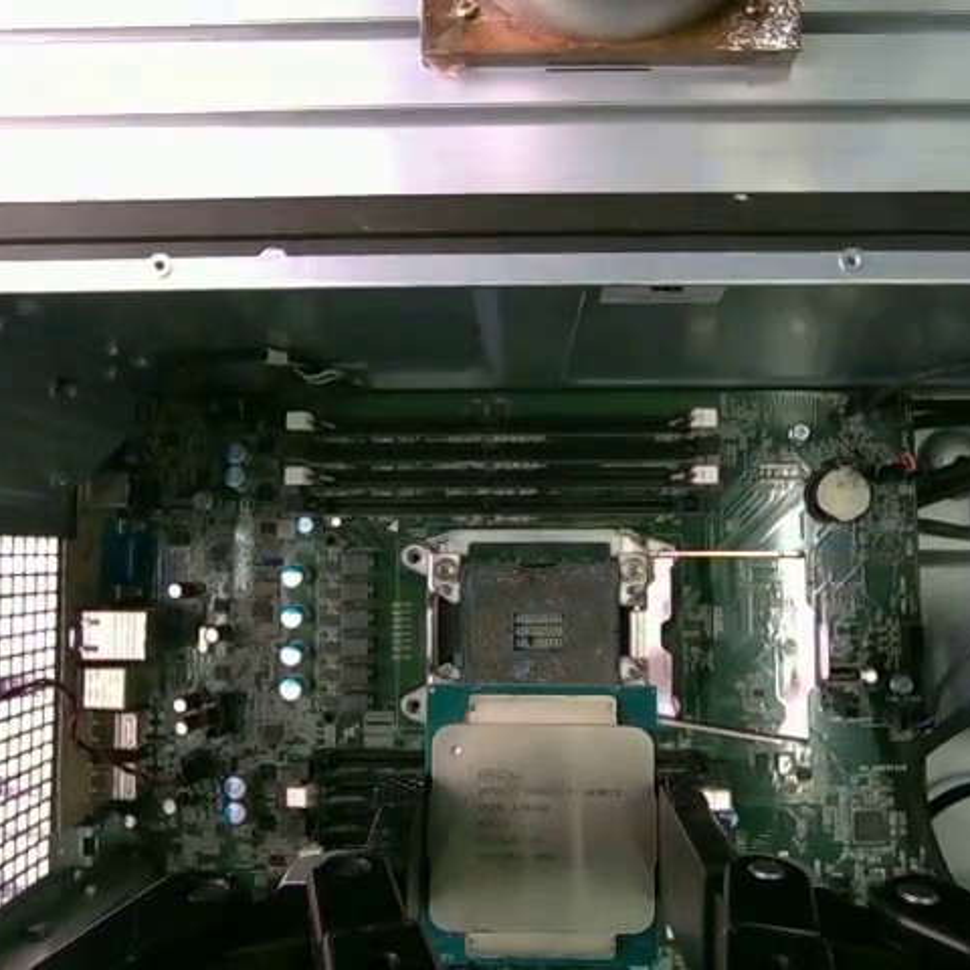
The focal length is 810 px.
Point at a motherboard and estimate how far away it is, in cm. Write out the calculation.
Location: (364, 546)
Endpoints: (147, 636), (919, 641)
Size in pixels = √((919 − 147)² + (641 − 636)²) = 772 px
True size ≈ 28.0 cm
Depth = focal length × true size / size in pixels = 810 × 28.0 / 772 = 29.4 cm
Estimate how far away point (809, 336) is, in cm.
23.7
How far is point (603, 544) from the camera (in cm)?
30.1
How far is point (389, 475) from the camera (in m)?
0.305
